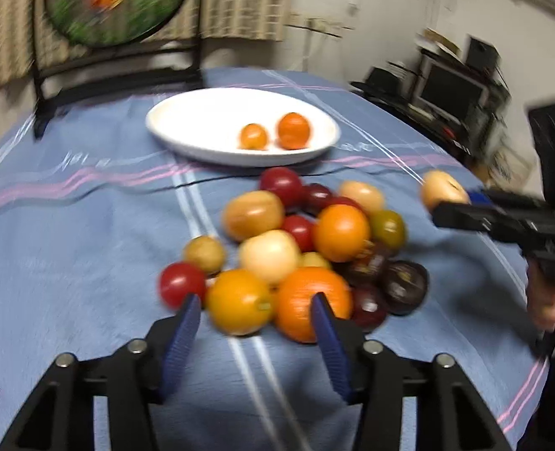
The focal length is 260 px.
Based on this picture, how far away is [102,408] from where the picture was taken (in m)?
0.087

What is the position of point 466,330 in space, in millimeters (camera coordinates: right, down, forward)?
(161, 86, 160)

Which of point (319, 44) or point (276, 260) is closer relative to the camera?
point (276, 260)

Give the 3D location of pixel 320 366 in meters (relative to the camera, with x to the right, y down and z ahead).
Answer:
(0.026, 0.081, 0.133)

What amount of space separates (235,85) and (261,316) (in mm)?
528

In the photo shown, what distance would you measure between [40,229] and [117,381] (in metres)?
0.198

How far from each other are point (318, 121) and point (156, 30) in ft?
1.189

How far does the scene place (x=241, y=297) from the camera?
125mm

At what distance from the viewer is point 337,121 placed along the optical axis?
0.425 meters

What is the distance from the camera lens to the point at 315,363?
13.4 cm

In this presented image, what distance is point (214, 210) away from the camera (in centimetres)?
22.1

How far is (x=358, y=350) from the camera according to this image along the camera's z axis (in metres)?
0.077

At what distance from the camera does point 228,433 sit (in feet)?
0.312

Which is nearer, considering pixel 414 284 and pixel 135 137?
pixel 414 284

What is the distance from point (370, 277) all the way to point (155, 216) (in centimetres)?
17.2

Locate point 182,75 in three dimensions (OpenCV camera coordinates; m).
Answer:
(-0.188, -0.311, 0.441)

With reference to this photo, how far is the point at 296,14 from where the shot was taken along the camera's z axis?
945 mm

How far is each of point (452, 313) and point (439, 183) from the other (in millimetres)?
111

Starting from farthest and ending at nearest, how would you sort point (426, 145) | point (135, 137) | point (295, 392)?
point (426, 145), point (135, 137), point (295, 392)

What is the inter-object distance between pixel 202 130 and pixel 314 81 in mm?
455

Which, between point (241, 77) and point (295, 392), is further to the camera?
point (241, 77)

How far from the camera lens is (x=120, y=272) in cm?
15.1

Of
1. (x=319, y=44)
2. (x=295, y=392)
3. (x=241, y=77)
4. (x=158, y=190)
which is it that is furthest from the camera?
(x=319, y=44)
